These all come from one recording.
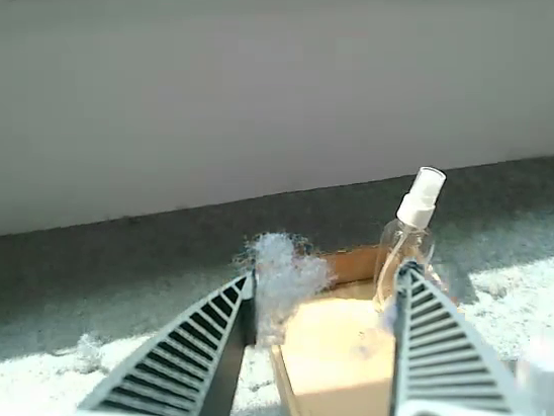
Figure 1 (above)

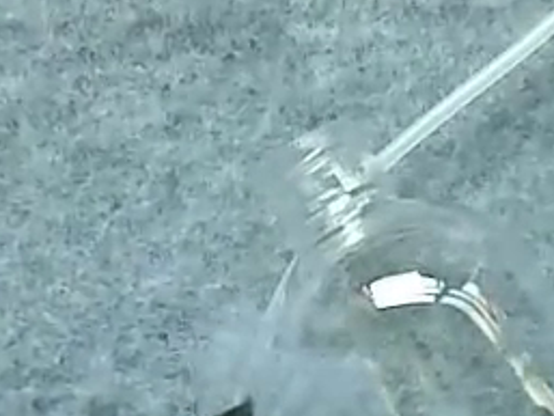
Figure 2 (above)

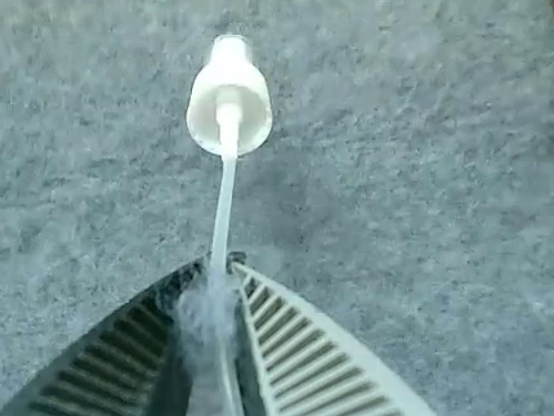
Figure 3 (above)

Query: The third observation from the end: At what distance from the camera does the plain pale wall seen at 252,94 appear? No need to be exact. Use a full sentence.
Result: The plain pale wall seen at 252,94 has a depth from the camera of 43 cm.
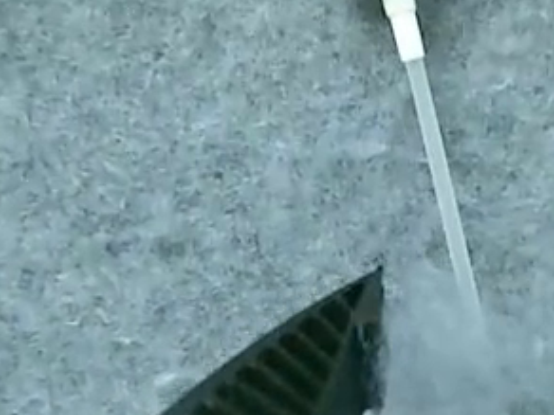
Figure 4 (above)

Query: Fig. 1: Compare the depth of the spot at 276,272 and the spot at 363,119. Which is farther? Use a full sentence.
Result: Looking at the spot at 276,272 and the spot at 363,119, the one further back is the spot at 363,119.
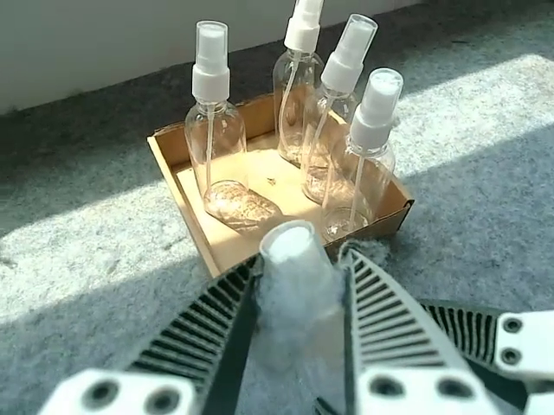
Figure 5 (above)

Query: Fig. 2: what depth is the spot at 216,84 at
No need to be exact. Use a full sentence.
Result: In camera coordinates, the spot at 216,84 has a depth of 17 cm.
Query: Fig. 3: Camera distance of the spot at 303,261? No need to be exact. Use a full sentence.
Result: Relative to the camera, the spot at 303,261 sits at a depth of 22 cm.
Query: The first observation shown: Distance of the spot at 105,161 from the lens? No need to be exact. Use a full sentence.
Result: The distance from the camera to the spot at 105,161 is 44 cm.
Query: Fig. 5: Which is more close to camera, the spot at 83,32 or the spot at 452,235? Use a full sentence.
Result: In the comparison between the spot at 83,32 and the spot at 452,235, the closer to the camera is the spot at 452,235.
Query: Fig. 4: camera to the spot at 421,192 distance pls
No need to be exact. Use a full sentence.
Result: The distance from the camera to the spot at 421,192 comes out to 15 cm.
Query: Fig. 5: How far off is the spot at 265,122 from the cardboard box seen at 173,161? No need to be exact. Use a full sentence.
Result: The vector from the cardboard box seen at 173,161 to the spot at 265,122 has a length of 9 cm.
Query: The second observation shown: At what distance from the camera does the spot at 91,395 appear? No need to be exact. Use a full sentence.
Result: Seen from the camera, the spot at 91,395 lies at a depth of 17 cm.
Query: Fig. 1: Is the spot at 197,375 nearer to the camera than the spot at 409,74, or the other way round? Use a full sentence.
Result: Between the spot at 409,74 and the spot at 197,375, the one that comes first in depth is the spot at 197,375.
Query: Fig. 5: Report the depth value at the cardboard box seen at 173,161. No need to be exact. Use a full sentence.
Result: From where the picture was taken, the cardboard box seen at 173,161 is about 33 cm away.
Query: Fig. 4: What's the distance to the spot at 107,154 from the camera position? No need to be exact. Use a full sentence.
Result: The image puts the spot at 107,154 at a depth of 17 cm.
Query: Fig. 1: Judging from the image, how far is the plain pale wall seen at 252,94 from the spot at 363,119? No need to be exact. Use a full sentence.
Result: The straight-line distance between the plain pale wall seen at 252,94 and the spot at 363,119 is 13 cm.
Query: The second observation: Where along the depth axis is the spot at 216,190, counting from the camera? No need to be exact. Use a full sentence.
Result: The image puts the spot at 216,190 at a depth of 17 cm.
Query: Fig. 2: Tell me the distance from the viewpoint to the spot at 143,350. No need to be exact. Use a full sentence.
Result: The image puts the spot at 143,350 at a depth of 17 cm.
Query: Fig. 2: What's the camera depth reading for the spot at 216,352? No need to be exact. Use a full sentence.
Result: The range from the camera to the spot at 216,352 is 17 cm.
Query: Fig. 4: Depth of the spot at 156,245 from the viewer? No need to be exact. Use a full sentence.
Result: Looking through the camera, the spot at 156,245 is about 17 cm away.
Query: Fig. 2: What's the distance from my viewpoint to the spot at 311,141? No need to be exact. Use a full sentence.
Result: The depth of the spot at 311,141 is 17 cm.
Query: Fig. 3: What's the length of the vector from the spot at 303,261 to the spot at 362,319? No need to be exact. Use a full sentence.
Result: The Euclidean distance from the spot at 303,261 to the spot at 362,319 measures 3 cm.
